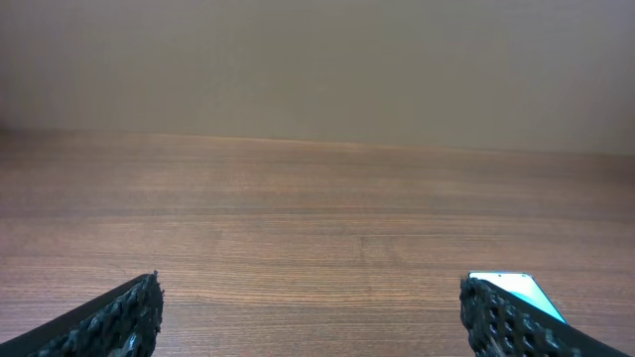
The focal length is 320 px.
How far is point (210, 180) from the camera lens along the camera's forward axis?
1.571 ft

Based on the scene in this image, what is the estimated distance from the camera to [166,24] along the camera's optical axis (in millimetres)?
523

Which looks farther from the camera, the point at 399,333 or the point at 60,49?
the point at 60,49

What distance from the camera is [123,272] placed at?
317 millimetres

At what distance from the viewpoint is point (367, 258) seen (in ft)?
1.18

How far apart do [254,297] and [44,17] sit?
57.1 cm

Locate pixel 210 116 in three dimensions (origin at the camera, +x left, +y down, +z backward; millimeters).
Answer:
(203, -119, -605)

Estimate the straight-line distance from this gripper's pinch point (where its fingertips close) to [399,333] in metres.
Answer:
0.22

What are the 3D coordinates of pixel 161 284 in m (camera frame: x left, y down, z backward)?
(0.152, 0.101, -0.308)

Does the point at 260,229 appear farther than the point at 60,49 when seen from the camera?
No

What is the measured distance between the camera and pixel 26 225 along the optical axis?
36.6 centimetres

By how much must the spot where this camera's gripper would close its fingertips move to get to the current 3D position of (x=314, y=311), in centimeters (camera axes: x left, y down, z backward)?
(0.3, 8.7, -19.8)

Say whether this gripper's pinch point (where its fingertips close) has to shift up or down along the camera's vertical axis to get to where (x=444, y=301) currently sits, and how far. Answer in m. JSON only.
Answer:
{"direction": "down", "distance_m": 0.086}

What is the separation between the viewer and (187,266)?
0.33 meters

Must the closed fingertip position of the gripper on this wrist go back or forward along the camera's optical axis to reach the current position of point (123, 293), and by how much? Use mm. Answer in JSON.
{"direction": "back", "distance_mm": 17}

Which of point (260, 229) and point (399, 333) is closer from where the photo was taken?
point (399, 333)

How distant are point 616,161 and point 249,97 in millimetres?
748

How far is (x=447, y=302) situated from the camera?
311mm

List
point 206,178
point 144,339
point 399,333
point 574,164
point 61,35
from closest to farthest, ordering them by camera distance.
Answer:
point 144,339 < point 399,333 < point 206,178 < point 61,35 < point 574,164

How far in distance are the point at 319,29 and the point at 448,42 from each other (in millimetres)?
225

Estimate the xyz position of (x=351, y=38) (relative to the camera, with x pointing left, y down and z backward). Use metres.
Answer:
(-0.056, -0.240, -0.545)

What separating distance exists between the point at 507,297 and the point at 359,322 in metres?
0.23

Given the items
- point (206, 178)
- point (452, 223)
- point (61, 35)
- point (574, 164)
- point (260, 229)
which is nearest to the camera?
point (260, 229)

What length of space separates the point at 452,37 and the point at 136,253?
0.57 metres

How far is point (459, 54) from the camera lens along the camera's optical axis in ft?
1.85

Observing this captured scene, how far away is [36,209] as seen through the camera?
1.286ft

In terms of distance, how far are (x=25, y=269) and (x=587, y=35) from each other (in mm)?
866
